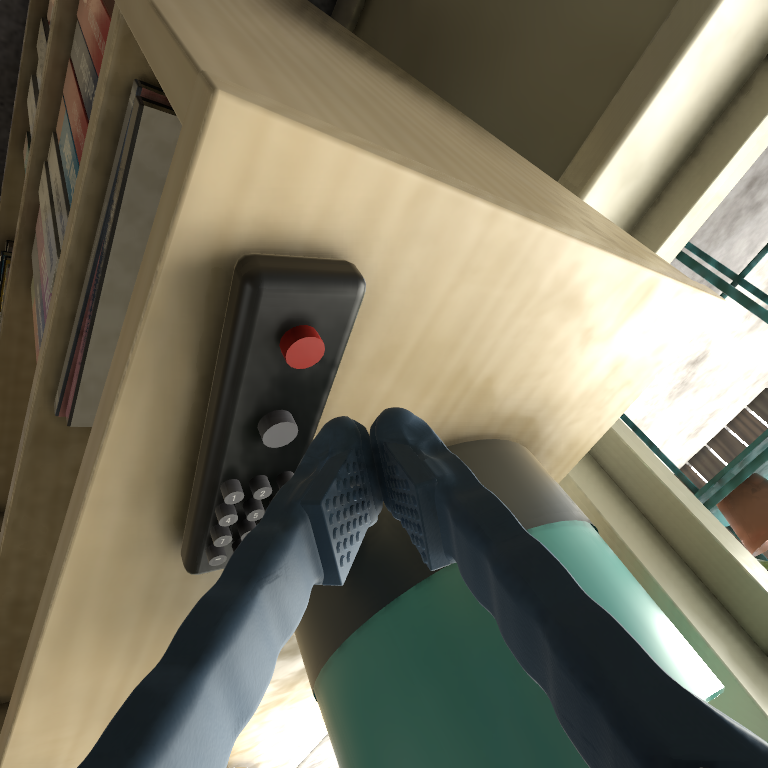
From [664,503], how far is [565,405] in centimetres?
20.9

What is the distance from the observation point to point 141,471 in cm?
23.3

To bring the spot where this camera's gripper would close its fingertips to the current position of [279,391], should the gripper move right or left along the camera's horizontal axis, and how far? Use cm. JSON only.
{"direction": "left", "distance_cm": 3.6}

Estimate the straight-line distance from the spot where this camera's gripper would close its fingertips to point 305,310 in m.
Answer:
0.054

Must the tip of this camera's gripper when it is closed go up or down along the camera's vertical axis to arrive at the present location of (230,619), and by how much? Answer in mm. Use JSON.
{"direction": "down", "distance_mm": 21}

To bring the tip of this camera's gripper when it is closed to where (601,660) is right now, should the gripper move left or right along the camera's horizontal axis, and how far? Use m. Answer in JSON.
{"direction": "right", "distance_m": 0.034}

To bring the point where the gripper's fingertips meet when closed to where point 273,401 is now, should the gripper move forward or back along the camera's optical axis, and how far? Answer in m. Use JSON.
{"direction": "forward", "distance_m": 0.037}

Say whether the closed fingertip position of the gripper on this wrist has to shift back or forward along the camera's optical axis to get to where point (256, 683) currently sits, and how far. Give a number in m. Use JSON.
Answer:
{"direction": "back", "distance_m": 0.067}

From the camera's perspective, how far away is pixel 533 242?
242mm

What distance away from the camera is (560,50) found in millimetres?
554

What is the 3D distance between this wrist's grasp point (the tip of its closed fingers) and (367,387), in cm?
8.7

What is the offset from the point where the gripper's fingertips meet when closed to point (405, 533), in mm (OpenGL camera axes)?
(13, -52, -110)

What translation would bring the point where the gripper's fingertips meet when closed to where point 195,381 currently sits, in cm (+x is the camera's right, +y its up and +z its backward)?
(-6.8, 2.4, -3.8)

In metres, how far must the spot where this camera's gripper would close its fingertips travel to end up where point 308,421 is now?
0.061

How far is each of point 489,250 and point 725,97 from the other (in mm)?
383

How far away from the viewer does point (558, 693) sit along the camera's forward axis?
0.091 m

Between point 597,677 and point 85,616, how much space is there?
28.3cm

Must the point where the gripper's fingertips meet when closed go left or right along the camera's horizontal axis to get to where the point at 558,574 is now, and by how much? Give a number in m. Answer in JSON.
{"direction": "right", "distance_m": 0.033}

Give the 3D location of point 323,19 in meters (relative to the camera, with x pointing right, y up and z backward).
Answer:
(-0.069, 0.414, -0.646)

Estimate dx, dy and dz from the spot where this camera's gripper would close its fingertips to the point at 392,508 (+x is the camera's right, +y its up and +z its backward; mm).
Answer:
(5, -14, 9)
